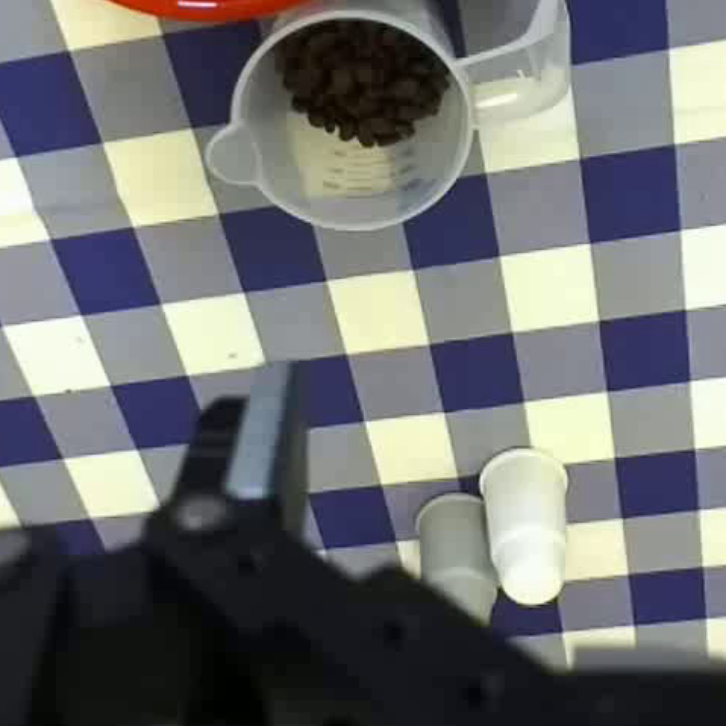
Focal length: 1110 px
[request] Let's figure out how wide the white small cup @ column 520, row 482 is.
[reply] It's about 3.8 centimeters across.
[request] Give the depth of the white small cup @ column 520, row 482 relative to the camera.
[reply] Approximately 56.4 centimeters.
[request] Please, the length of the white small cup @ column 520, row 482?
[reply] Around 7.8 centimeters long.
